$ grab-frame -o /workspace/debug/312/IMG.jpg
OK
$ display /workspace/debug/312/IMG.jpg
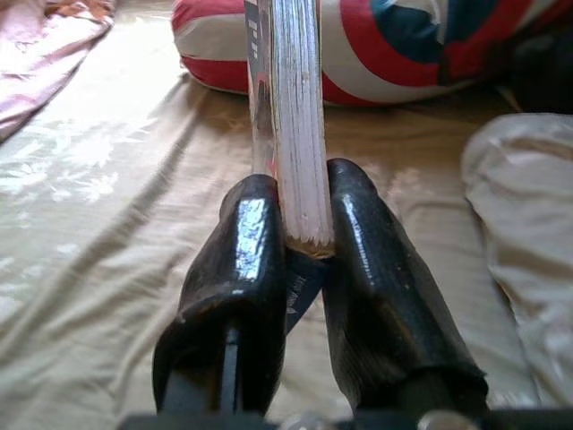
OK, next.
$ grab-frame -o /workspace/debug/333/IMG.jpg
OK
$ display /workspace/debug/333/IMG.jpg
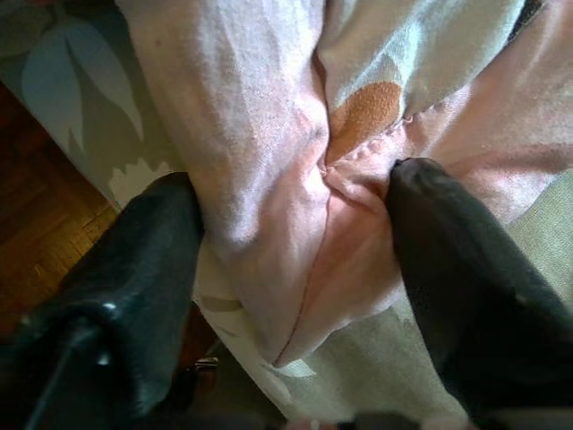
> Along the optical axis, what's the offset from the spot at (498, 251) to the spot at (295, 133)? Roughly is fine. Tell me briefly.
Around 21 mm deeper.
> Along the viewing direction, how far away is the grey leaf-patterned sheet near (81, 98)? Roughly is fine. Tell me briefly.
Close to 117 mm.
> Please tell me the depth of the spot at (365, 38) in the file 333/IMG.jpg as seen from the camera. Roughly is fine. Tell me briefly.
79 mm from the camera.
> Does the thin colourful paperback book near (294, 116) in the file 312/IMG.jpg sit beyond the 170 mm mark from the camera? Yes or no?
no
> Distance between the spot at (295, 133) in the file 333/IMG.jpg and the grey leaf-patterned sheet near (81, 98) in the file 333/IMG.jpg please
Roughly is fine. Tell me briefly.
Somewhere around 79 mm.
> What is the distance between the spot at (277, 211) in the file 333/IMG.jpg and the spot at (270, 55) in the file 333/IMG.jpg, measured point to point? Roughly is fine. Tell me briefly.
Around 35 mm, point to point.
